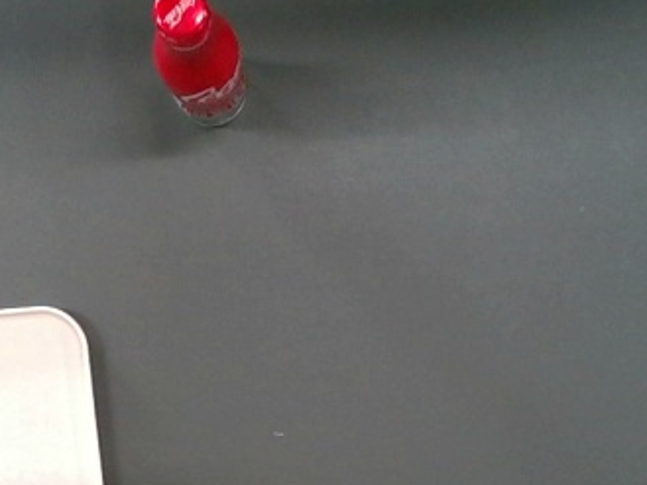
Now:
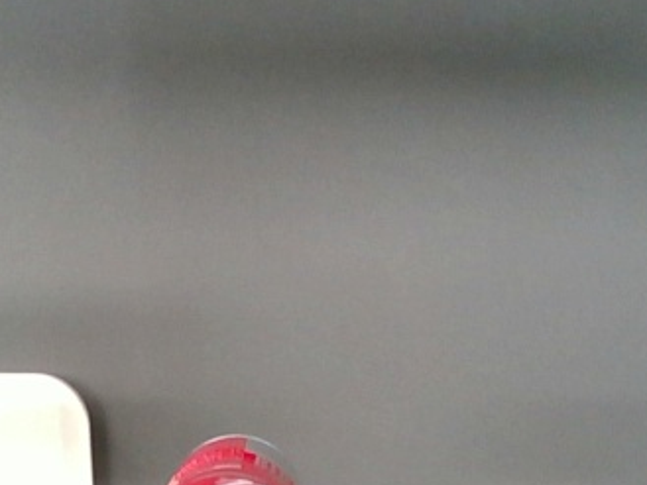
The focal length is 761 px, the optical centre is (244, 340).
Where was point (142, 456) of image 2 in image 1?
[136, 375]
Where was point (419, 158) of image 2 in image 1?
[349, 95]
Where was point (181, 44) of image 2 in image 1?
[146, 20]
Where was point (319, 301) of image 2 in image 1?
[278, 223]
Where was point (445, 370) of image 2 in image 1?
[392, 274]
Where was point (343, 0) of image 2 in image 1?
out of view
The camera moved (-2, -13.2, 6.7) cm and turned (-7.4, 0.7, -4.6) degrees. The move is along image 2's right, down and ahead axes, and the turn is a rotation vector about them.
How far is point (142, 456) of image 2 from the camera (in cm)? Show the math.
Same point in image 1: (136, 375)
Lens distortion: small
Corrected for the turn = (136, 375) rotated by (7.4, -0.7, 4.6) degrees = (128, 267)
Shift in y = 267 - 456 = -189 px
Pixels from centre = 267 - 340 = -73 px
Depth = (focal length * move down - pixels from centre * move ahead) / shift = (761 * (-13.2) - (-73) * 6.7) / (-189) = (-10045.2 - (-489.1)) / (-189) = -9556.1 / (-189) = 50.6 cm
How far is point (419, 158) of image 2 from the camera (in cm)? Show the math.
Same point in image 1: (349, 95)
Lens distortion: small
Corrected for the turn = (349, 95) rotated by (7.4, -0.7, 4.6) degrees = (369, -9)
Shift in y = -9 - 158 = -167 px
Pixels from centre = -9 - 340 = -349 px
Depth = (focal length * move down - pixels from centre * move ahead) / shift = (761 * (-13.2) - (-349) * 6.7) / (-167) = (-10045.2 - (-2338.3)) / (-167) = -7706.9 / (-167) = 46.1 cm
